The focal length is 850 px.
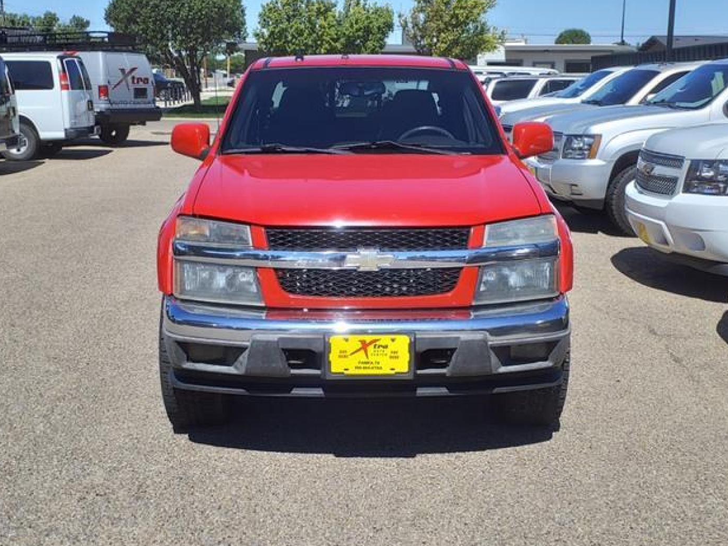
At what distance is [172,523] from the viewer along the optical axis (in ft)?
11.0

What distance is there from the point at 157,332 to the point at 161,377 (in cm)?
210

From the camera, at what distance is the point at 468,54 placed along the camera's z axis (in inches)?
1889

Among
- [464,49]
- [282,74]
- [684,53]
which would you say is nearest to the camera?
[282,74]

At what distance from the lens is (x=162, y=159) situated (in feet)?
59.7

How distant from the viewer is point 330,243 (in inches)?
139

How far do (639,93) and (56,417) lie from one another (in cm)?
940

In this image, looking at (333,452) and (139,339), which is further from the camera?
(139,339)

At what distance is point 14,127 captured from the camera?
15.3m

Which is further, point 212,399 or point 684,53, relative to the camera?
point 684,53

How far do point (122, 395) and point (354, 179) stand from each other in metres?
1.85

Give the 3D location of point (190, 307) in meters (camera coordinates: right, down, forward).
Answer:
(-0.74, 0.15, 3.63)

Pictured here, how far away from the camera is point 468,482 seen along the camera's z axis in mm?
3677

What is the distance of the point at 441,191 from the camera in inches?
149

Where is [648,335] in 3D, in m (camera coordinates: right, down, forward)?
(1.92, 0.42, 5.77)

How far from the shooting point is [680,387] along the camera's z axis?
4793 millimetres

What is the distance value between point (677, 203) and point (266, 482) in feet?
13.4

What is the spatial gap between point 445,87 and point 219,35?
129ft

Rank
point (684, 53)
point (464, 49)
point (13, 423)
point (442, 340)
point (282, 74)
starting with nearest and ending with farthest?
point (442, 340) < point (13, 423) < point (282, 74) < point (684, 53) < point (464, 49)

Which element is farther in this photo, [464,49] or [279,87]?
[464,49]

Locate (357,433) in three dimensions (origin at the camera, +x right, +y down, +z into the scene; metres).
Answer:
(-0.03, 0.79, 4.20)

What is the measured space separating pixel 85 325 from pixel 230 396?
88.3 inches

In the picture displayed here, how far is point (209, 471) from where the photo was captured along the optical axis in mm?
3790
